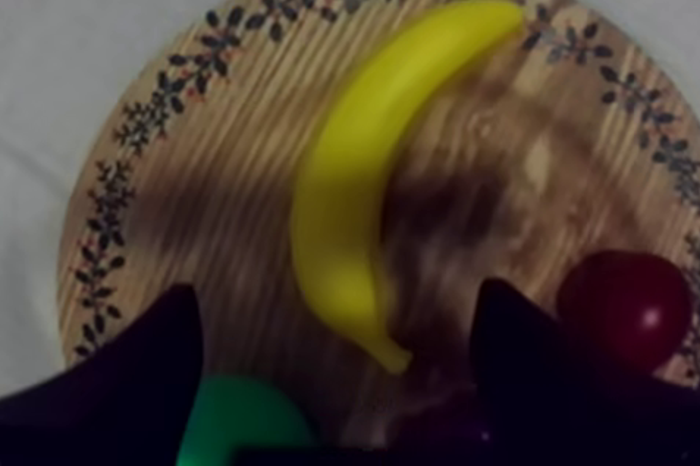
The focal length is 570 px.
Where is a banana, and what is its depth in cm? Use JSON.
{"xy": [351, 154], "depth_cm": 21.3}
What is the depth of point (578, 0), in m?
0.233
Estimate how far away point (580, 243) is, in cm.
23.8
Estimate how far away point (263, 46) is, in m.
0.245
